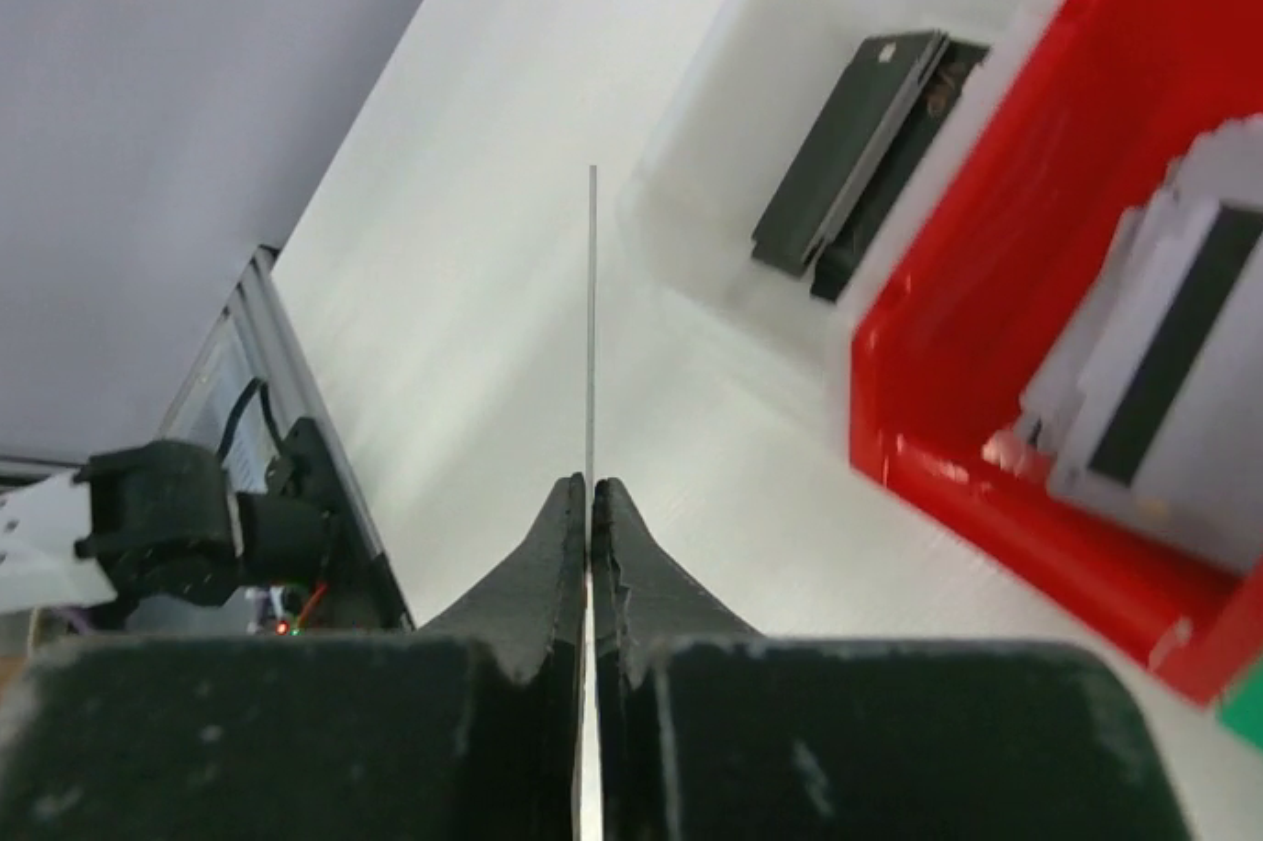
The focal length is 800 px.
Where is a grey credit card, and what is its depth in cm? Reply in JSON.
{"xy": [885, 78], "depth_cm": 31.0}
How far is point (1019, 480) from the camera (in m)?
0.249
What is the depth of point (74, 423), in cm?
76.1
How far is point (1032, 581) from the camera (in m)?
0.237
